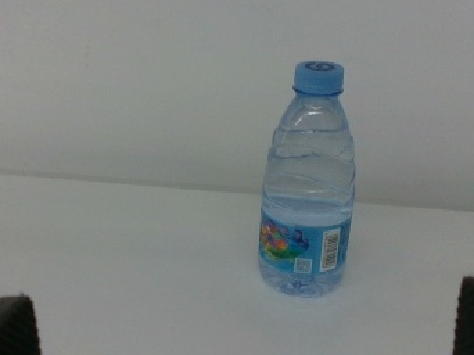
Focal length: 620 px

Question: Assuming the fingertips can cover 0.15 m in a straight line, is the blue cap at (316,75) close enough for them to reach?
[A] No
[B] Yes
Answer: [A] No

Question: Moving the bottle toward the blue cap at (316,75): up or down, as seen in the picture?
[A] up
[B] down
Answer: [A] up

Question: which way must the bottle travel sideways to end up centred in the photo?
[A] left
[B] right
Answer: [A] left

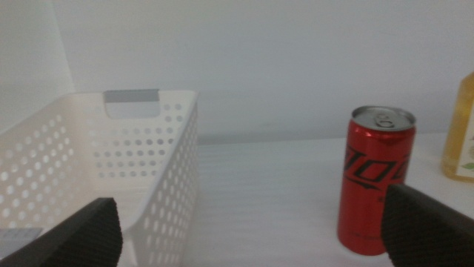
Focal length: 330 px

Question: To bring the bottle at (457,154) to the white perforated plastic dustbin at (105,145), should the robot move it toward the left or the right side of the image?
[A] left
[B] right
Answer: [A] left

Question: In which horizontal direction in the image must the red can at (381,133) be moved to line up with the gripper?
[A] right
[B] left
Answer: [B] left

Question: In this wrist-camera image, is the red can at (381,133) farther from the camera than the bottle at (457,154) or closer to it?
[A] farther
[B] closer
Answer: [B] closer

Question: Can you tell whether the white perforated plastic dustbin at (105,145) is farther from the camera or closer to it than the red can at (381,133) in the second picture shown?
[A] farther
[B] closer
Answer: [A] farther

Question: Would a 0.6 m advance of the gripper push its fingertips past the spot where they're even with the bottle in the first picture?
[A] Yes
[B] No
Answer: [A] Yes

